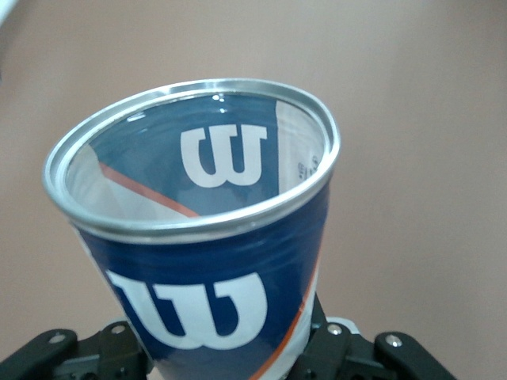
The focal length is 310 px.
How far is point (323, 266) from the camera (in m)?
0.280
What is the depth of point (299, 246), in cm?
8.2
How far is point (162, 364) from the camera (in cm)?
9.4
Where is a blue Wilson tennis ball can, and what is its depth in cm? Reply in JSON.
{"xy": [191, 186], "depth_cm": 14.4}
